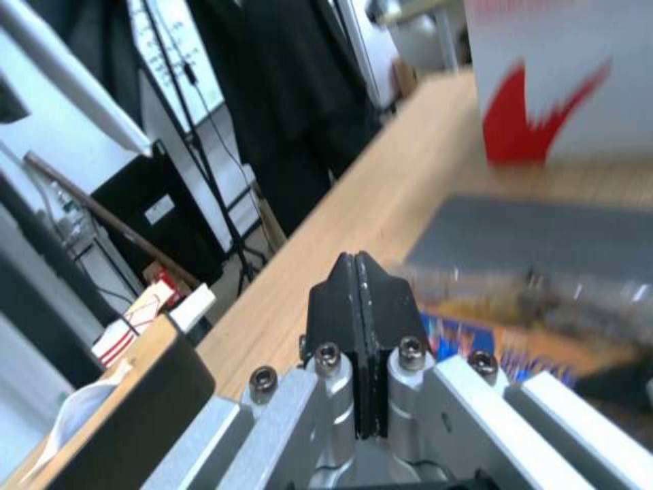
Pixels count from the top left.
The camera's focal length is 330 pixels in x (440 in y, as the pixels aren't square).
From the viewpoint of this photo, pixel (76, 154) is 191 cm away.
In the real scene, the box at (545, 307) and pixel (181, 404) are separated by 37 cm, point to point.
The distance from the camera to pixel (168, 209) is 224 cm.
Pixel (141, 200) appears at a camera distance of 214 cm.
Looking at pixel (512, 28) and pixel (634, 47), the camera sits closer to pixel (634, 47).
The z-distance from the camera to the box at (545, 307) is 26 cm.
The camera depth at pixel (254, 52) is 88 cm.
